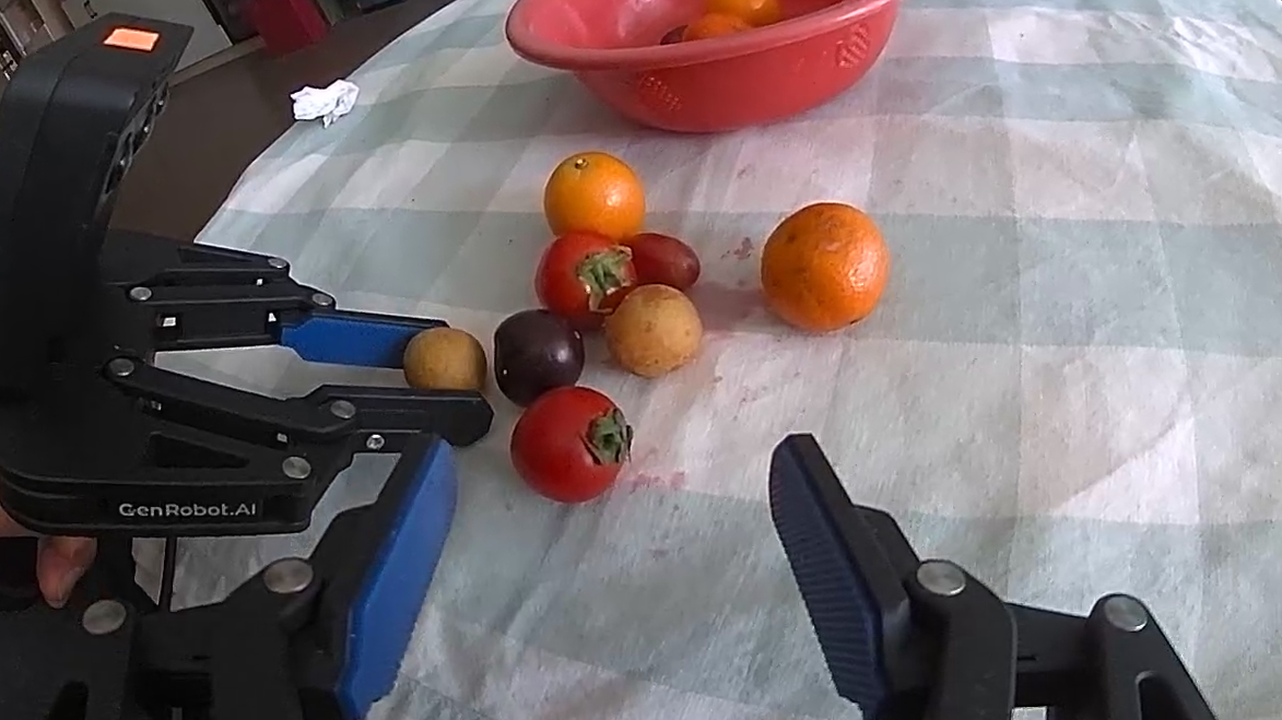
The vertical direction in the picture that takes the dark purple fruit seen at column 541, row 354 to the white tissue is up.
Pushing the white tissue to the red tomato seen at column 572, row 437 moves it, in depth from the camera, closer
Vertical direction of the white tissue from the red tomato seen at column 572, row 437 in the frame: up
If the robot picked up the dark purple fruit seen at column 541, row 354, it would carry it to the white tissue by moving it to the left in the frame.
